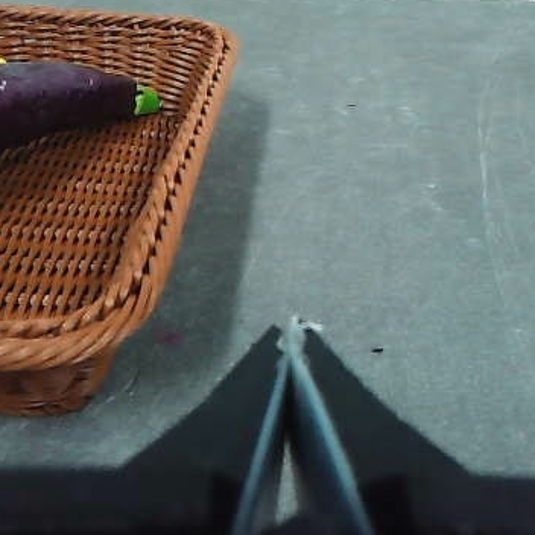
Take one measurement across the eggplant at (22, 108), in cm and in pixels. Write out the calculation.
True size ≈ 3.5 cm
Edge pixels: (11, 63), (31, 139)
Size in the image = √((31 - 11)² + (139 - 63)²) = 79 px
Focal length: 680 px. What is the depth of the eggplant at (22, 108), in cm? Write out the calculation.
Depth = focal length · true size / size in the image = 680 · 3.5 / 79 = 30.1 cm
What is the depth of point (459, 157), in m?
0.42
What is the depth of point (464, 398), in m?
0.27
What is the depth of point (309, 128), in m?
0.44
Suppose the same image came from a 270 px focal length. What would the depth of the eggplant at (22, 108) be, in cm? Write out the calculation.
Depth = focal length · true size / size in the image = 270 · 3.5 / 79 = 12.0 cm
